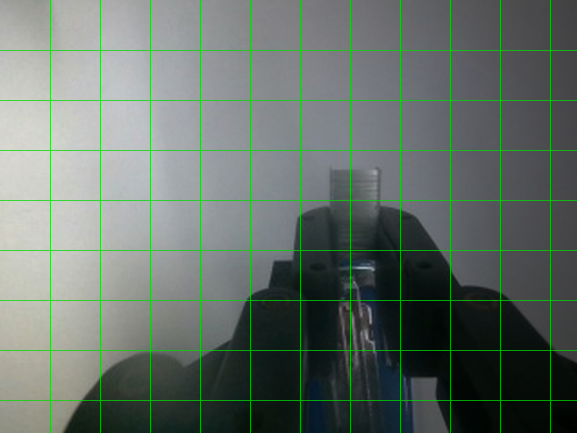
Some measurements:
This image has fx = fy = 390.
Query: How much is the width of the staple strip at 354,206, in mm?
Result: 11
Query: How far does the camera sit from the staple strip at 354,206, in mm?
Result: 101
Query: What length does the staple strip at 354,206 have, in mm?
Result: 23
